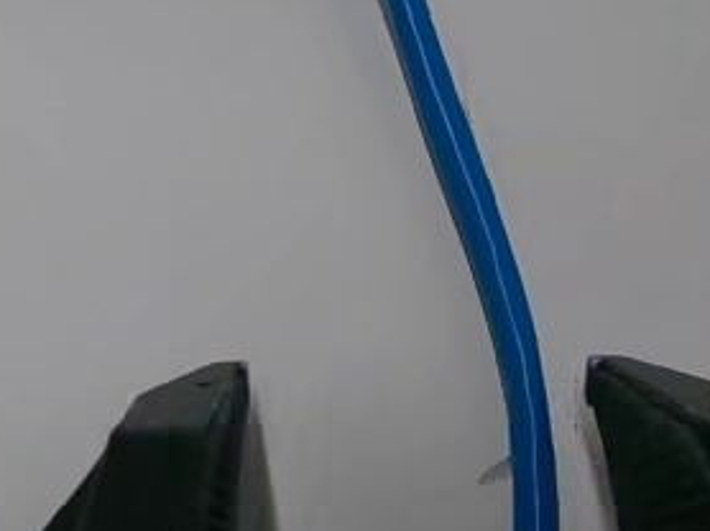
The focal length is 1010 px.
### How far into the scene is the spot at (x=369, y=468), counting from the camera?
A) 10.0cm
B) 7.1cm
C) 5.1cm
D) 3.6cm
A)

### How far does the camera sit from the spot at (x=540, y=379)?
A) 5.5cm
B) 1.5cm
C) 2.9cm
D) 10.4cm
D)

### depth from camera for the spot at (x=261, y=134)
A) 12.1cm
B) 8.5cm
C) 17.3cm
A)

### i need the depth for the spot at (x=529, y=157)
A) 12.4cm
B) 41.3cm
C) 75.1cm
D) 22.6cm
A)

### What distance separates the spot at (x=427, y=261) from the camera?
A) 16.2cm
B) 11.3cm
B)

